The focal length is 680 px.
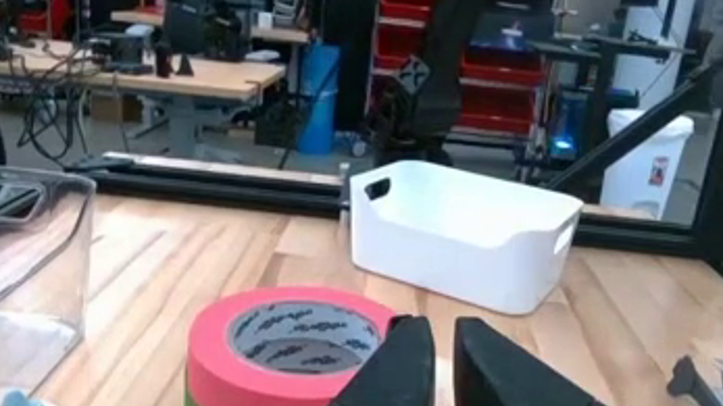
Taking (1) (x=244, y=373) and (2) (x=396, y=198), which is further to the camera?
(2) (x=396, y=198)

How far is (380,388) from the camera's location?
0.077 meters

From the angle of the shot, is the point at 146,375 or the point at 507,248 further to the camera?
the point at 507,248

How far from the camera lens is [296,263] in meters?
0.638

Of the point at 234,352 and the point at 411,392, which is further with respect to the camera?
the point at 234,352

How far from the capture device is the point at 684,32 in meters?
4.323

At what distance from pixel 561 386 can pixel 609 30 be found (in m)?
4.726

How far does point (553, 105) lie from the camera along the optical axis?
15.363 ft

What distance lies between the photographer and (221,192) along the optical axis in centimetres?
78.5

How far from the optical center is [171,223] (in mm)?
707

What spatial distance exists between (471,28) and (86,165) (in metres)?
0.484

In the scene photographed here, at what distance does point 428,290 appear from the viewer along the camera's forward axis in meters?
0.606

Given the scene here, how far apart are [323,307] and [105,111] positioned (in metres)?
3.137

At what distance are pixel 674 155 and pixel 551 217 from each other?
3540mm

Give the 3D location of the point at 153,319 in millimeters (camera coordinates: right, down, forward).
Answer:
(-157, 89, 510)

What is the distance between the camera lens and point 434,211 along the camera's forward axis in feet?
2.361

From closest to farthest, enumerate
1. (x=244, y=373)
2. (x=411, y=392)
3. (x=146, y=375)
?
1. (x=411, y=392)
2. (x=244, y=373)
3. (x=146, y=375)

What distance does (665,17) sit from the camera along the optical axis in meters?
4.283

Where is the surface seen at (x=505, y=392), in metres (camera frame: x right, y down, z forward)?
(0.017, 0.022, 0.077)

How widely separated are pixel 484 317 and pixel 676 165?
3674mm

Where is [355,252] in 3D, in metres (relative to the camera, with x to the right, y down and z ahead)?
(-0.005, 0.048, 0.640)

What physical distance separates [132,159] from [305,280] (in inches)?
14.97

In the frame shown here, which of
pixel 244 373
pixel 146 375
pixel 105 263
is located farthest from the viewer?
pixel 105 263
